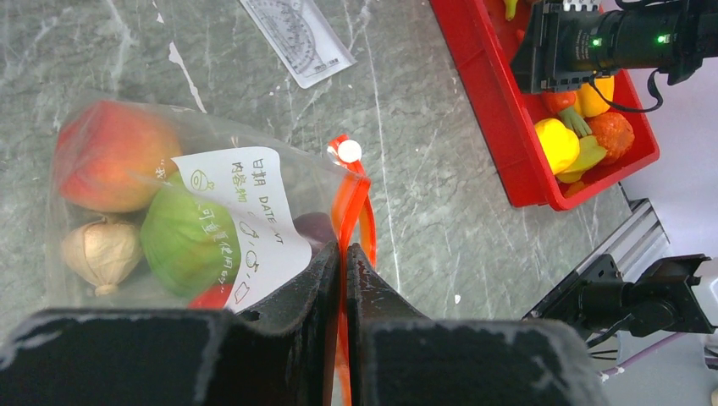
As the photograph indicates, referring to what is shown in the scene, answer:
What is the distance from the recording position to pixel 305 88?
1.259 feet

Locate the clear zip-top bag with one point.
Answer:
(128, 220)

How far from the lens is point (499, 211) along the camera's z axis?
48.4 centimetres

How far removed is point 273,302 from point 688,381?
2.678 ft

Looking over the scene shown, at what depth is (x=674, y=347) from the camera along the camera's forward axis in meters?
0.61

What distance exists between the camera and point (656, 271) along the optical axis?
43.0 centimetres

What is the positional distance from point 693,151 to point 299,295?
751 mm

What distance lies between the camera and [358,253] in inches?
4.94

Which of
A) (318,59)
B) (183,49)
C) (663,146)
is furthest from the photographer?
(663,146)

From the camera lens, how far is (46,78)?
0.28m

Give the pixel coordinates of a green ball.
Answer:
[182,238]

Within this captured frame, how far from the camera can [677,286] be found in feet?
1.28

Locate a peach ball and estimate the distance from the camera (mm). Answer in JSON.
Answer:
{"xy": [105, 165], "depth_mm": 230}

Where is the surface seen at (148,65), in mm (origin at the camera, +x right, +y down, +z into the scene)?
(-186, -124, 321)

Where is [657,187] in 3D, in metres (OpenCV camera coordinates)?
(0.534, -0.032, 0.645)

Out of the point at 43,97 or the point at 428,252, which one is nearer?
the point at 43,97

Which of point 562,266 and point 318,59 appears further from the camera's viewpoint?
point 562,266

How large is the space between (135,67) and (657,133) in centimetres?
75.7

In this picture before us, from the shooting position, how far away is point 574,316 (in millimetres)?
491

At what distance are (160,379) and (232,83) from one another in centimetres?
36.4
